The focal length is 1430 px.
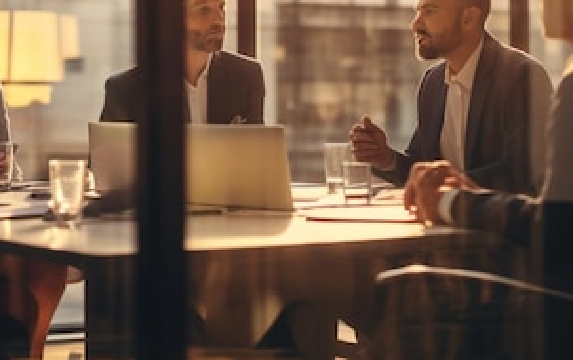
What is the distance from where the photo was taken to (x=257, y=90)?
4.74 metres

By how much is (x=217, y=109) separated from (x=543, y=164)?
0.78m

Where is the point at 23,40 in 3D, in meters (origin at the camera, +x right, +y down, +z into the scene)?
(-0.88, -0.47, 4.76)

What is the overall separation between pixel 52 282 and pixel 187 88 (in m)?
0.85

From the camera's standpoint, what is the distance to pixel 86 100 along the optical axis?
3.05 meters

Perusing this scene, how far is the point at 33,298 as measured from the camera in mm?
2929

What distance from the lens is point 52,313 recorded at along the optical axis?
2.77 meters

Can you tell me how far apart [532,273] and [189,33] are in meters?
0.80

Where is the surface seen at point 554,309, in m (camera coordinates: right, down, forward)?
(0.45, 0.22, 2.48)

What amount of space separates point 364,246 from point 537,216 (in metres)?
0.42

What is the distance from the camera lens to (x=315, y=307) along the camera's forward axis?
253 cm

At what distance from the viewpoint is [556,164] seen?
2447mm

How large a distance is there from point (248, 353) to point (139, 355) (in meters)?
0.29

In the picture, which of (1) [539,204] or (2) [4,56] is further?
(2) [4,56]

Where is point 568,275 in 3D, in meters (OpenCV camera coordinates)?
(0.47, 0.16, 2.47)

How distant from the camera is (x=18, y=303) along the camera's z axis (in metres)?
2.95

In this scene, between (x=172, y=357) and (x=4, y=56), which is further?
(x=4, y=56)

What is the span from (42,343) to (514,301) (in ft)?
3.27

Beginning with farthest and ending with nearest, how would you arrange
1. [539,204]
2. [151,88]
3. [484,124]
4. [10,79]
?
1. [10,79]
2. [484,124]
3. [539,204]
4. [151,88]

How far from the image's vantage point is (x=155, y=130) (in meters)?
2.01

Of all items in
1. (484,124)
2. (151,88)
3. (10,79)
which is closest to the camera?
(151,88)

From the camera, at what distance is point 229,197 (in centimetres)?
263
